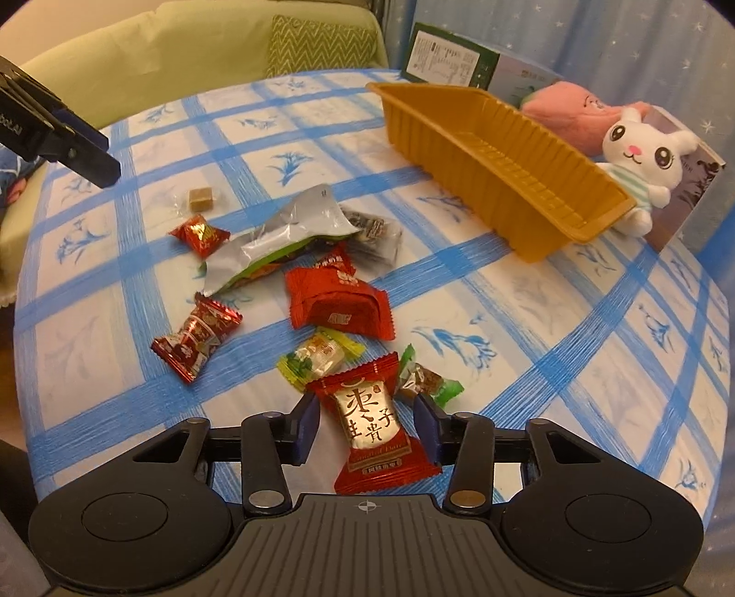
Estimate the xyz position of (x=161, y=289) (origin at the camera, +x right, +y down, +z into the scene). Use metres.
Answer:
(-0.142, -0.020, 0.208)

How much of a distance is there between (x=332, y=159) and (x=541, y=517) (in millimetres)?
349

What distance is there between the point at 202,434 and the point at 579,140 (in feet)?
1.975

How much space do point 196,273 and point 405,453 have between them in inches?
7.16

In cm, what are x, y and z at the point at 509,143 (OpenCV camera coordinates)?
(19.1, -23.2, 38.8)

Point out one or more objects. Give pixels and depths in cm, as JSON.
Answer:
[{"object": "red packet", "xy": [337, 299], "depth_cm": 19.3}, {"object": "green candy", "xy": [429, 381], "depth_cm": 18.7}, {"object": "yellow-green candy", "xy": [317, 361], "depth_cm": 18.6}]

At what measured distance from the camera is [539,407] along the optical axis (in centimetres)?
20.2

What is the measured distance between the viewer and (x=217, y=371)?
0.184 meters

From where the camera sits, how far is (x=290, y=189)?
0.947 ft

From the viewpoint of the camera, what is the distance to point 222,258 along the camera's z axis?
211 mm

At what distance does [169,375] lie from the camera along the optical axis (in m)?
0.176

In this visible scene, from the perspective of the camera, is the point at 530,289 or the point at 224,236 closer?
the point at 224,236

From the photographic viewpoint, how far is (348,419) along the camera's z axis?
15.4 cm

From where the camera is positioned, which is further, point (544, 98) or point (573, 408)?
point (544, 98)

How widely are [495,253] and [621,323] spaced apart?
0.143 meters

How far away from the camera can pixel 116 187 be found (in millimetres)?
264

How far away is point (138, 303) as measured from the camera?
199 mm
